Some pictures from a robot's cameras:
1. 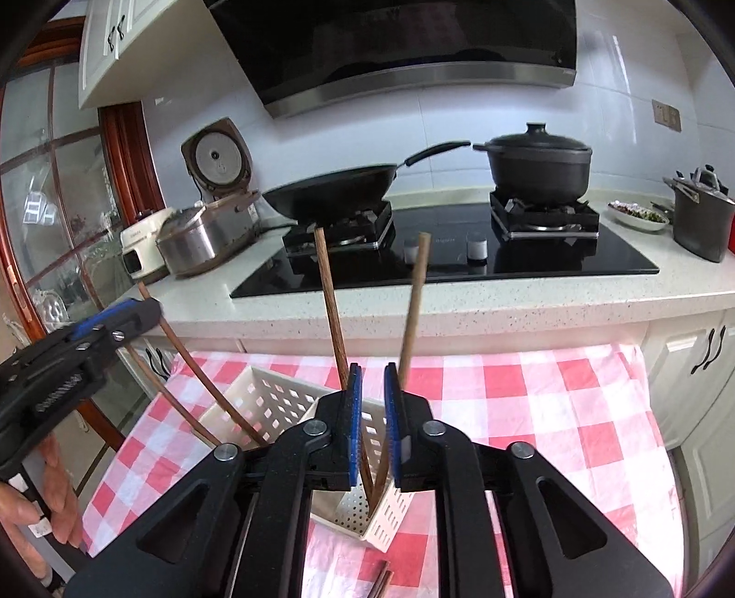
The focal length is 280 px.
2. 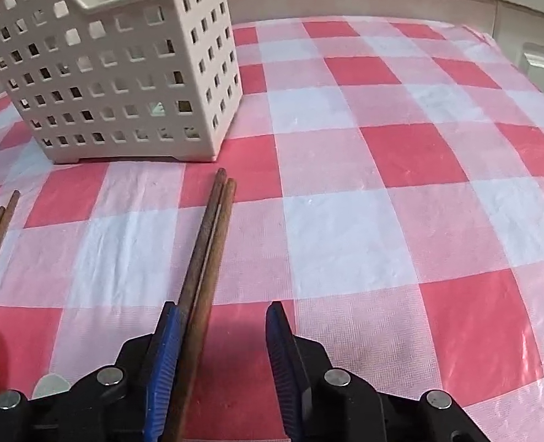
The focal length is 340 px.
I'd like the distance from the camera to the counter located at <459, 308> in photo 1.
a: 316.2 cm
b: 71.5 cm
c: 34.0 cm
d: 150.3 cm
c
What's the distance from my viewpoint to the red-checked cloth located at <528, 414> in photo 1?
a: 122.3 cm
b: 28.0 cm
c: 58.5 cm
b
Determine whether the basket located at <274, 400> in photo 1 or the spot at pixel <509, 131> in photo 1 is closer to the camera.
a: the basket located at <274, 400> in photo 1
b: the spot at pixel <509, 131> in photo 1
a
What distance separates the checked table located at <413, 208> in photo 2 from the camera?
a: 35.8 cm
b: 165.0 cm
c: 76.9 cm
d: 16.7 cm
d
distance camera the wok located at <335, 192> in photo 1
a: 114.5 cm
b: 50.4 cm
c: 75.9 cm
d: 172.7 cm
b
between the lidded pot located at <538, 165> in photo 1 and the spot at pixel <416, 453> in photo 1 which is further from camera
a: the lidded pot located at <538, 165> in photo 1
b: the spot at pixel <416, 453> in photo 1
a
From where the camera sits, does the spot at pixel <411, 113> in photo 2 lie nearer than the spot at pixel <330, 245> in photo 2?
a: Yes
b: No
b
